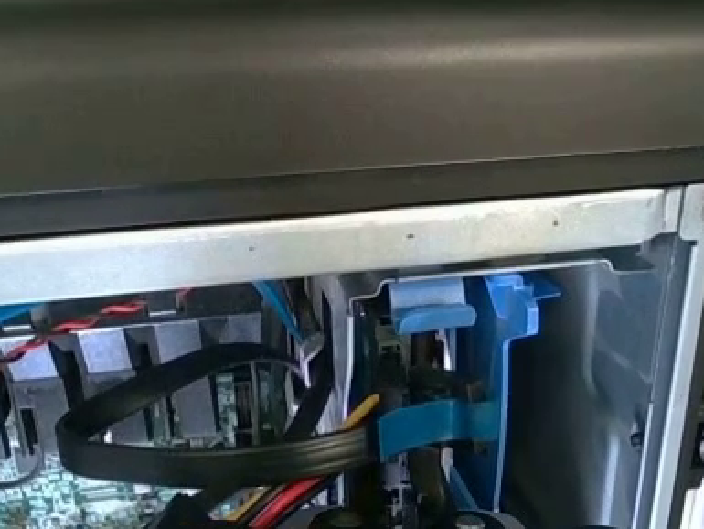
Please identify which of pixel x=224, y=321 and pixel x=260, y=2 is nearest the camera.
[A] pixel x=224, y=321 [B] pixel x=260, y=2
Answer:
B
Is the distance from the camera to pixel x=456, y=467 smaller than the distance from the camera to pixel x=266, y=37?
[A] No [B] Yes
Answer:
A
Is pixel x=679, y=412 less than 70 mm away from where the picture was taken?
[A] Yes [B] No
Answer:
B
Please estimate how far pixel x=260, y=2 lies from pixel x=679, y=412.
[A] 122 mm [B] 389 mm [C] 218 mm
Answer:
A
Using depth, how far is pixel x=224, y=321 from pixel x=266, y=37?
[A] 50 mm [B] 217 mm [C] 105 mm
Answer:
C
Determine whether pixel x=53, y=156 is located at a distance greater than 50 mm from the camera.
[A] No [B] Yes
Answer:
B
